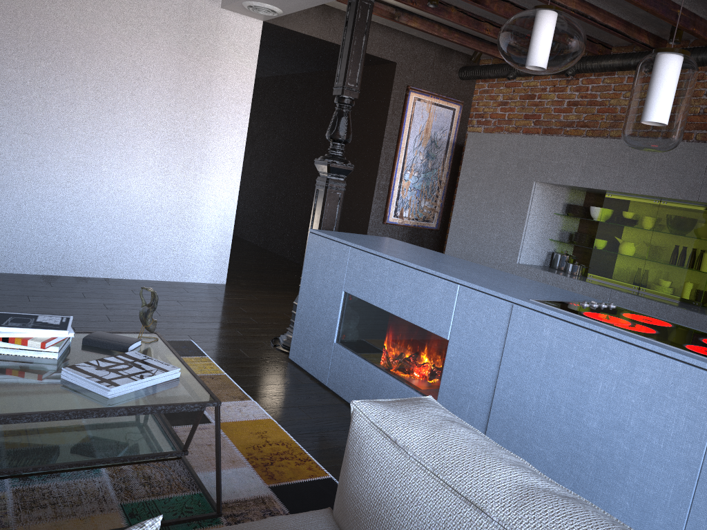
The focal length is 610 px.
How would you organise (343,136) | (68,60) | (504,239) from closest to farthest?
(343,136) < (68,60) < (504,239)

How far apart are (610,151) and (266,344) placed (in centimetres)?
294

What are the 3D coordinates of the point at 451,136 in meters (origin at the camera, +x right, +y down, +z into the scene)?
(1.09, -1.47, 6.81)

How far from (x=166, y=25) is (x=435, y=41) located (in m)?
2.79

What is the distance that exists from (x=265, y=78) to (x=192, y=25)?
3.91 m

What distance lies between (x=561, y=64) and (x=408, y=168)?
4.10 m

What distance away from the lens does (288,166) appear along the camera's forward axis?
8193 millimetres

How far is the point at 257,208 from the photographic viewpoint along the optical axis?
29.3 feet

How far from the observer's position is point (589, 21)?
14.8 feet

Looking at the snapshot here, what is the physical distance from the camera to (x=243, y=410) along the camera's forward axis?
116 inches

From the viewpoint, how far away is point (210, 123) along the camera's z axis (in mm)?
5407

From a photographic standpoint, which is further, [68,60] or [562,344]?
[68,60]

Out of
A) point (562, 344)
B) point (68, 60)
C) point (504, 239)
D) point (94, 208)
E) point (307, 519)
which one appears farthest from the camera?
point (504, 239)

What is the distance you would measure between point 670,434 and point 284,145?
7.10 metres

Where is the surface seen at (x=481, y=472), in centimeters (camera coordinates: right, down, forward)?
(26, 41, 123)

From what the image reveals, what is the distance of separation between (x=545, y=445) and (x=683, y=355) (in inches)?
24.1

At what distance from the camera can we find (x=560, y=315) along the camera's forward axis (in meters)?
2.17

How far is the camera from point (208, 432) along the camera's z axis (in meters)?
2.65

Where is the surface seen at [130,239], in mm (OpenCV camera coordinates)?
(-1915, -256, 5250)

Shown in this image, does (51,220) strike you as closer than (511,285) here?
No

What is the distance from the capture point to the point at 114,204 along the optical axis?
513cm

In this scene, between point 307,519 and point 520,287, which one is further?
point 520,287

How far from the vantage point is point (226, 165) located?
5.57 m
